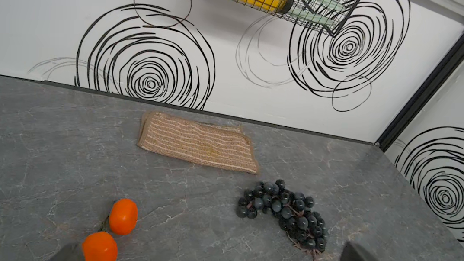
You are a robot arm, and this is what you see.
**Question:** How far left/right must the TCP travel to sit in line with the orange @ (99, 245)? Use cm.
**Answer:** Left 13.3 cm

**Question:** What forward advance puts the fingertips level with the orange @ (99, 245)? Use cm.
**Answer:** 17.2 cm

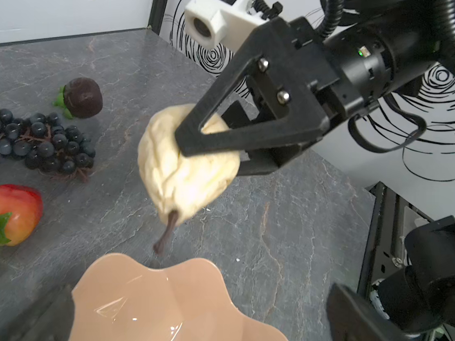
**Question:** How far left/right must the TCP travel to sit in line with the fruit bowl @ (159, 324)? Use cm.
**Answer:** Left 3.8 cm

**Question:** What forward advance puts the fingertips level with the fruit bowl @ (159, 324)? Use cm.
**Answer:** 10.0 cm

